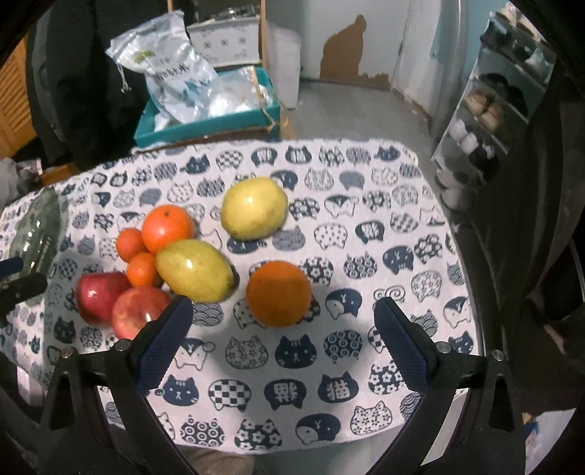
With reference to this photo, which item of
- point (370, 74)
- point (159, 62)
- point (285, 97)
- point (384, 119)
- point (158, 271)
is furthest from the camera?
point (370, 74)

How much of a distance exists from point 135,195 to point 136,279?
162 mm

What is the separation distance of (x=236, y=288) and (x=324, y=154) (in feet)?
0.76

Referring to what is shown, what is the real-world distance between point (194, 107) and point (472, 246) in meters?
1.00

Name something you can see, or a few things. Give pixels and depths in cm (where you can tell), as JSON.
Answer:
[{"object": "shoe rack", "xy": [486, 110]}, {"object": "teal box", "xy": [206, 124], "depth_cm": 43.0}]

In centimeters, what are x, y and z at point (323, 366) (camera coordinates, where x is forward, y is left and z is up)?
(19.5, -4.1, -12.9)

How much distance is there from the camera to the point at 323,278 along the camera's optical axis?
0.821ft

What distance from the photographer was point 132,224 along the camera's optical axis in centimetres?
27.6

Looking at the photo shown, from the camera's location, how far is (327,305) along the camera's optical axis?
9.18 inches

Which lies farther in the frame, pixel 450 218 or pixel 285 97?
pixel 285 97

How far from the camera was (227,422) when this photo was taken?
0.492 ft

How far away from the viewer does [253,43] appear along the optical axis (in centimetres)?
49.7

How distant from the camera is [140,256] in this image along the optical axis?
0.717 ft

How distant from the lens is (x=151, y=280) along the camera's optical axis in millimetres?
215

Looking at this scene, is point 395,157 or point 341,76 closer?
point 395,157

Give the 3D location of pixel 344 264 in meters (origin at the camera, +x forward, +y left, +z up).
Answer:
(0.257, -0.073, -0.033)

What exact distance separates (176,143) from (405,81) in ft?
5.39

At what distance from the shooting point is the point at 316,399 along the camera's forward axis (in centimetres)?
17.1
